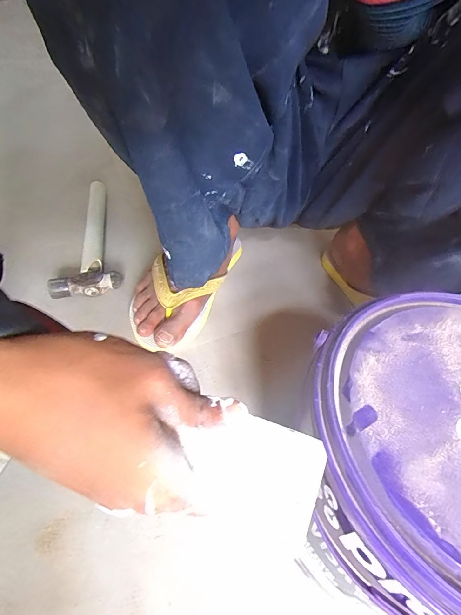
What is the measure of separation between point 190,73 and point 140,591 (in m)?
0.352

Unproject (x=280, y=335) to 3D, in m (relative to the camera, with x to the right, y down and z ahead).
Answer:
(0.064, 0.036, 0.430)

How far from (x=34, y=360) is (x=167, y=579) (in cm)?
25.0

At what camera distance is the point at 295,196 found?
380 millimetres

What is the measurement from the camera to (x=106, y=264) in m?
0.490

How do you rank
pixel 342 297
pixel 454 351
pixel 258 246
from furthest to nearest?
pixel 258 246
pixel 342 297
pixel 454 351

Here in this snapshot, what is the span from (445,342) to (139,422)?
185 mm

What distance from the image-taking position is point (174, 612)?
254 millimetres

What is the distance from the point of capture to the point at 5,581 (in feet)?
0.854

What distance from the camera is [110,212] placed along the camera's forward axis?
1.821 ft

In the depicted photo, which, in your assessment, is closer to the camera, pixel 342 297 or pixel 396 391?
pixel 396 391

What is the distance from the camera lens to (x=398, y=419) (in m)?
0.170

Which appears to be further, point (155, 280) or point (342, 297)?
point (342, 297)

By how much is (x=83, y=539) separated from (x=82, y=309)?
10.22 inches

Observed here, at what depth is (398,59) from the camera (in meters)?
0.255

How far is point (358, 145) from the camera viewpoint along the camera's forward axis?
0.301 meters

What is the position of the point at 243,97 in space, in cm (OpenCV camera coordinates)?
(0.7, -10.9, 17.4)

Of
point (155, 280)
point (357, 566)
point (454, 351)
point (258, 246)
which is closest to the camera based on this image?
point (357, 566)

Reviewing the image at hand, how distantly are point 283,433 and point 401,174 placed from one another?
0.735 feet

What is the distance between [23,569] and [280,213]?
0.422 meters

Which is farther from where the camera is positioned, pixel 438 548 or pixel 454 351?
pixel 454 351

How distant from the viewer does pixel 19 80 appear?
83.1 centimetres

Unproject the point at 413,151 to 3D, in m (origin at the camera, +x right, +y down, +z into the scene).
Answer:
(0.134, -0.114, 0.248)
